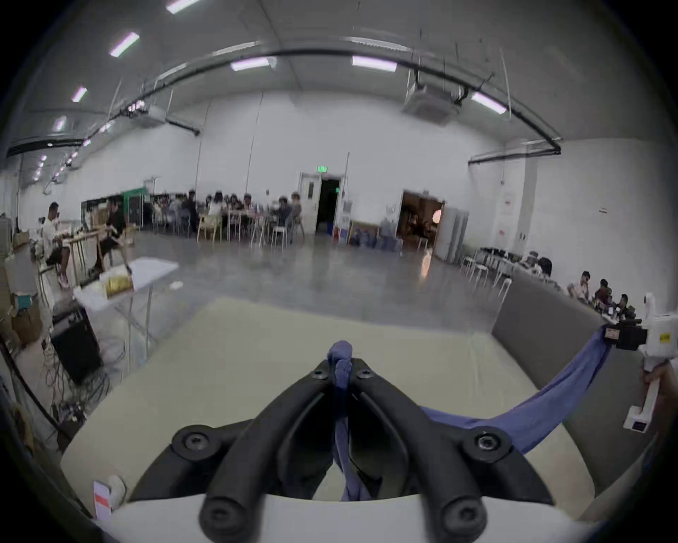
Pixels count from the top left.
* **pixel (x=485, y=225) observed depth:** 6.51m
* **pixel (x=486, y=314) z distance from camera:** 2.87m
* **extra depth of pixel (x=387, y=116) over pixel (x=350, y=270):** 1.39m
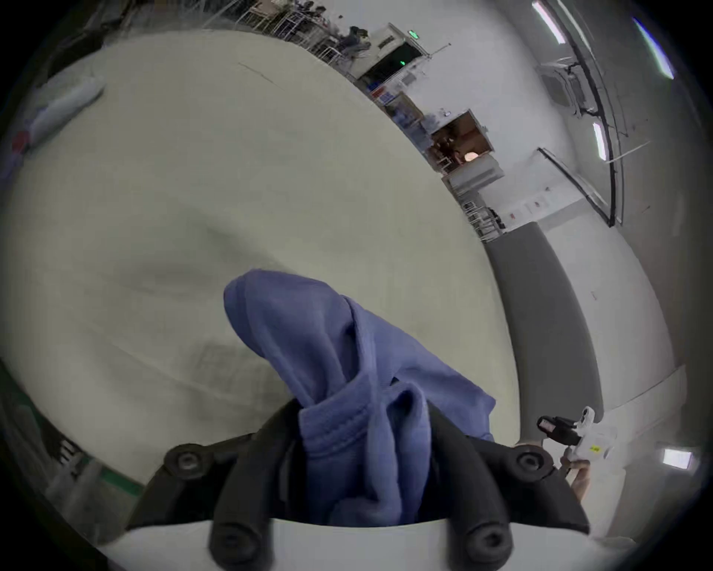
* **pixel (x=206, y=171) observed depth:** 0.16m
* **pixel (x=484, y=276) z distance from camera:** 1.04m
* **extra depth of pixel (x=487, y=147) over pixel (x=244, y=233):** 5.15m
